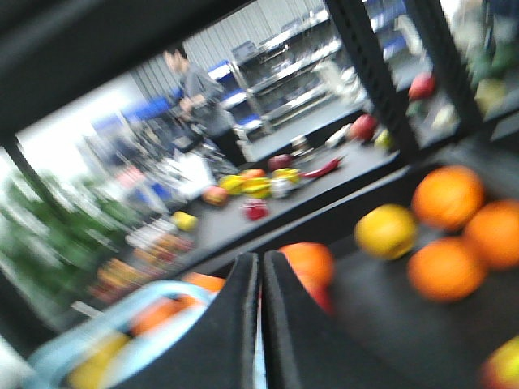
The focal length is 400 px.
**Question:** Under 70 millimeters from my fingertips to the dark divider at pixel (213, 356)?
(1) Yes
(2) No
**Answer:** 1

